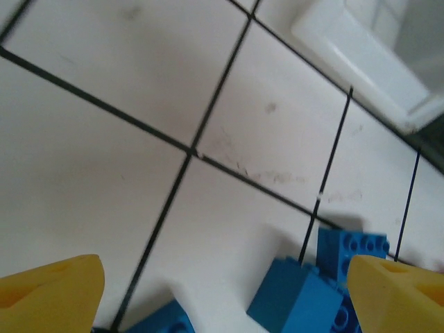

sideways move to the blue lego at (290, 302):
0.036 m right
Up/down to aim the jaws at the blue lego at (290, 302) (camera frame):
down
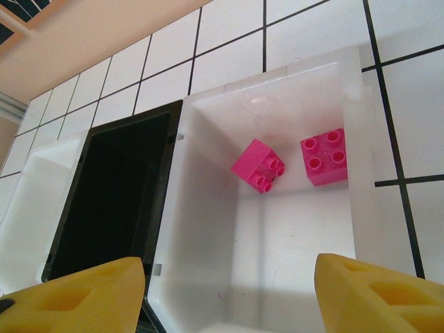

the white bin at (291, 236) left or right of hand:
right
